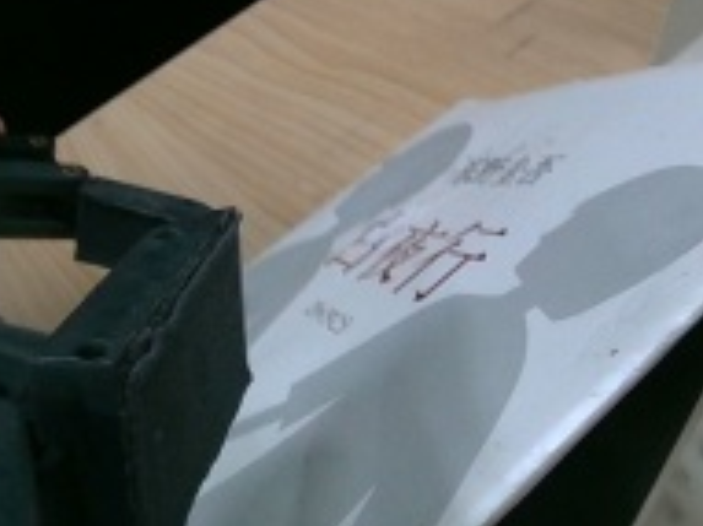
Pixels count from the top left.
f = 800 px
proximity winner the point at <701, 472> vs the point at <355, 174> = the point at <701, 472>
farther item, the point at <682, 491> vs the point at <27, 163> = the point at <27, 163>
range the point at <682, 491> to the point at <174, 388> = 133 mm
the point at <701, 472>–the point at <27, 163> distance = 191 mm
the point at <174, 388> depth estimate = 76 mm
